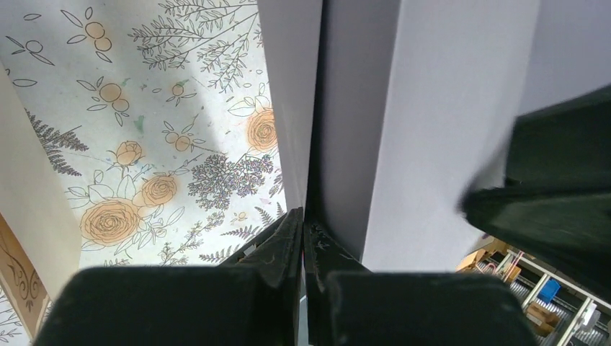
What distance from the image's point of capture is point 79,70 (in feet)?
0.608

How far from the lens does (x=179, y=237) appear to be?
0.280 meters

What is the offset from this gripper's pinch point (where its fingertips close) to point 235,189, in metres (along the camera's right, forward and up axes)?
(-0.066, 0.148, 0.006)

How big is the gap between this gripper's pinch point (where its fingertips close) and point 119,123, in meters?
0.151

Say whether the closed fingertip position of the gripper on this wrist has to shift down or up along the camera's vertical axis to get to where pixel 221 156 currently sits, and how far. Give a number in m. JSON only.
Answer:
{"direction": "up", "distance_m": 0.037}

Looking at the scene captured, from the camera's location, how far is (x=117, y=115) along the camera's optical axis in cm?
20.8

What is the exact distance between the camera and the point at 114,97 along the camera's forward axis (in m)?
0.202

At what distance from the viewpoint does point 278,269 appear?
0.076 metres

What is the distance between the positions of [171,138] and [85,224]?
3.46 inches

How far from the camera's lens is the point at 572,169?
11.9cm

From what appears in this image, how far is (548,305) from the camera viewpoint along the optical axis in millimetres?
3250

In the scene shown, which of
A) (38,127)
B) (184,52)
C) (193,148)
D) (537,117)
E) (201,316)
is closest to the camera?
(201,316)

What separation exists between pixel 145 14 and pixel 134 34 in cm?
1.5

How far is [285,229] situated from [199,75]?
0.553 ft

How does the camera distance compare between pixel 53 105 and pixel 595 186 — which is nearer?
pixel 595 186

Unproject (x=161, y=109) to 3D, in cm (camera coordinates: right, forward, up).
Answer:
(-10.6, 22.4, 4.9)

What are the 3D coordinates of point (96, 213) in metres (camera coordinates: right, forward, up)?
(-0.155, 0.226, -0.027)

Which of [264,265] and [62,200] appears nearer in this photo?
[264,265]

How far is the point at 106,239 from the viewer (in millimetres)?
239

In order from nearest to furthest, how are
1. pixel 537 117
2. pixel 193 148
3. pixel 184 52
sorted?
pixel 537 117, pixel 184 52, pixel 193 148

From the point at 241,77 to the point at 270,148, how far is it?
76 mm

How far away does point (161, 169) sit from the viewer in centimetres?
24.4

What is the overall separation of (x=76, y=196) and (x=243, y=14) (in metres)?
0.178

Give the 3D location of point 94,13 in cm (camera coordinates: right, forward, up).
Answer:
(-12.4, 17.9, 9.5)

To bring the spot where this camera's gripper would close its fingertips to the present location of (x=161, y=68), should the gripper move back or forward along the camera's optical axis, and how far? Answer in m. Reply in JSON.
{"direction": "forward", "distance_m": 0.063}

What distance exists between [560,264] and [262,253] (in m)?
0.097

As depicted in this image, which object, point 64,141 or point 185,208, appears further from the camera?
point 185,208
